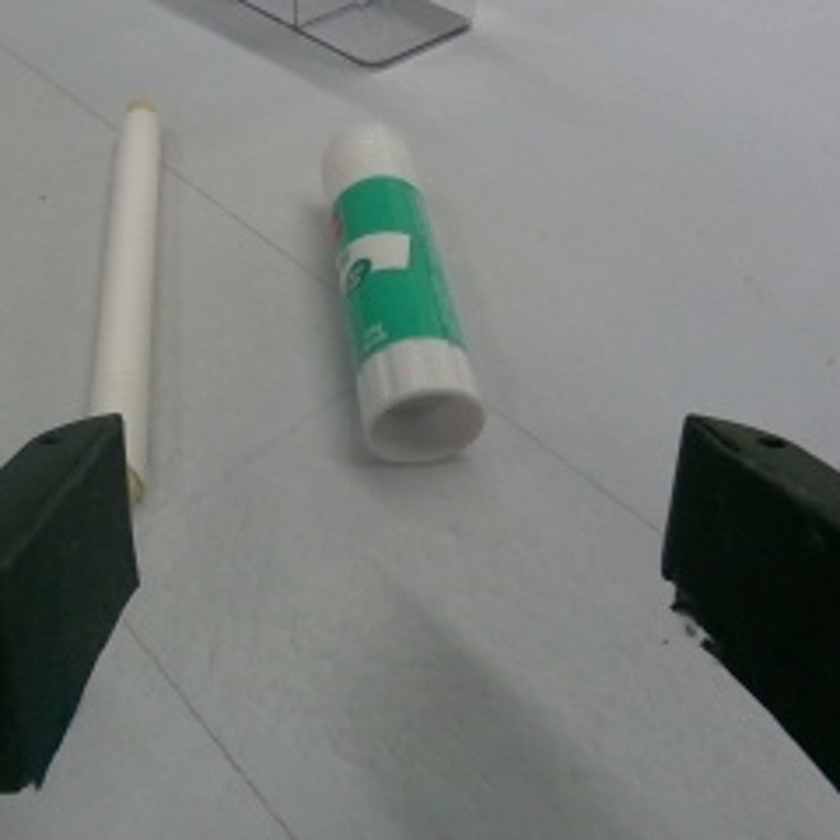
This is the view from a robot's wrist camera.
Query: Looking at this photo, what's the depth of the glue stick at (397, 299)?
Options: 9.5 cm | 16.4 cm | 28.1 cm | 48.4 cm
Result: 16.4 cm
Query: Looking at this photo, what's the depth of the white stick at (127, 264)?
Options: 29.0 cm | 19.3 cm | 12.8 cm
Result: 19.3 cm
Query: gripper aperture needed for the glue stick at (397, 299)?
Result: 2.4 cm.
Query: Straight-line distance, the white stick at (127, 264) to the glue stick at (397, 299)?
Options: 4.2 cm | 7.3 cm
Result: 7.3 cm
